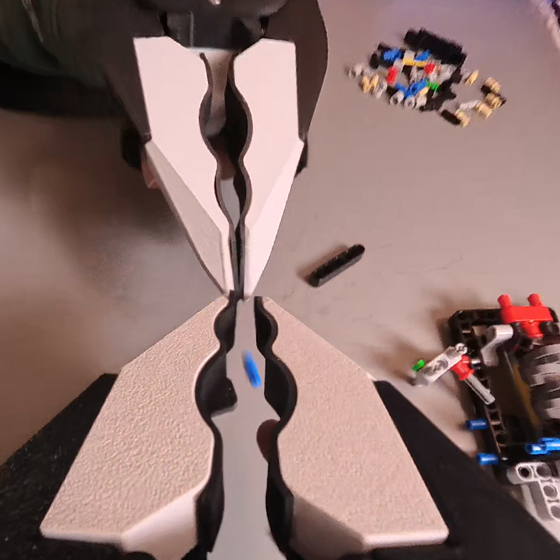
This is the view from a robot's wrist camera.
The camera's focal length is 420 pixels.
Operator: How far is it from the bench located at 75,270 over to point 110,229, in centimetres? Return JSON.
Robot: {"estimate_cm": 3.5}
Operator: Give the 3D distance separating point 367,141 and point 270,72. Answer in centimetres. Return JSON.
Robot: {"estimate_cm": 16.4}
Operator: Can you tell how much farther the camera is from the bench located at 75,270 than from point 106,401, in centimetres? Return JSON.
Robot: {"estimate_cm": 15.3}
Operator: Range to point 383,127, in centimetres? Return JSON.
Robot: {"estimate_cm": 33.5}
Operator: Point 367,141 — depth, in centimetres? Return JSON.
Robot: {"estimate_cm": 32.5}
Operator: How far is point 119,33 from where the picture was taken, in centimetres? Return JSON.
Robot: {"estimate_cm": 16.6}
